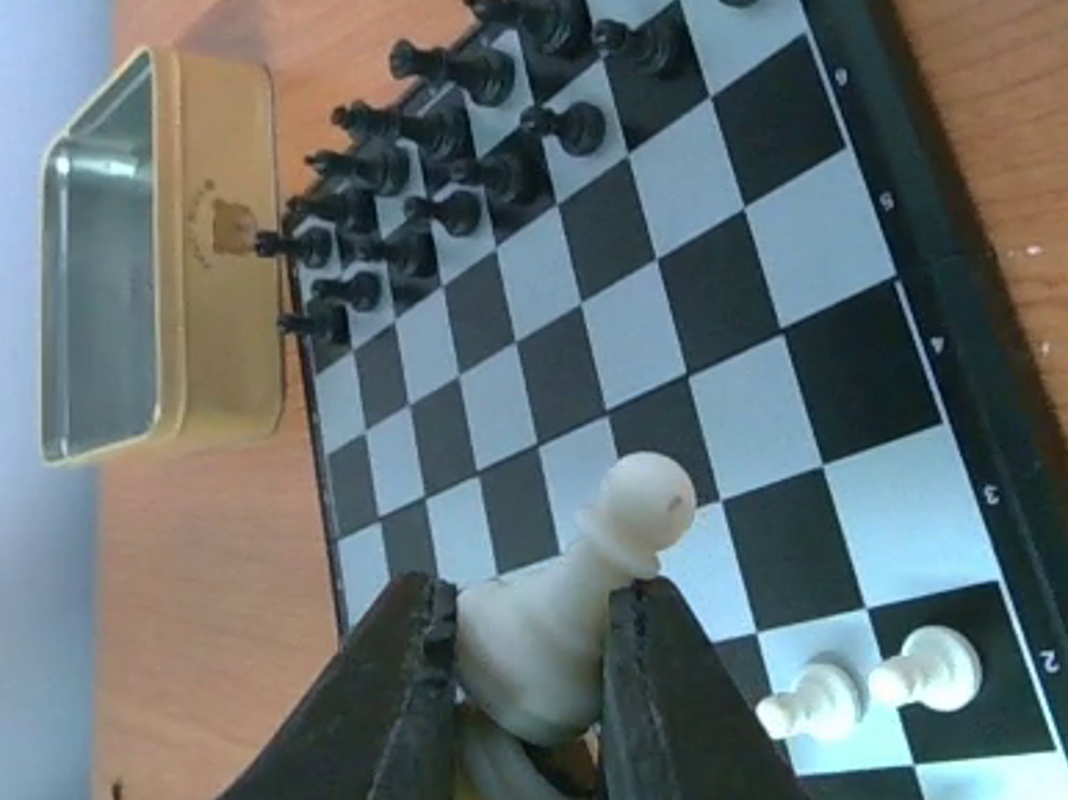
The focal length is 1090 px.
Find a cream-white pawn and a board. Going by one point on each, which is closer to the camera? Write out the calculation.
Cream-white pawn: at (933, 674), depth ≈ 21.0 cm
Board: at (751, 292), depth ≈ 26.3 cm
Compare the depths: 21.0 < 26.3
Closer: cream-white pawn
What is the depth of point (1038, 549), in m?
0.20
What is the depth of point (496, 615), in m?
0.09
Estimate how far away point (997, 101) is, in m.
0.23
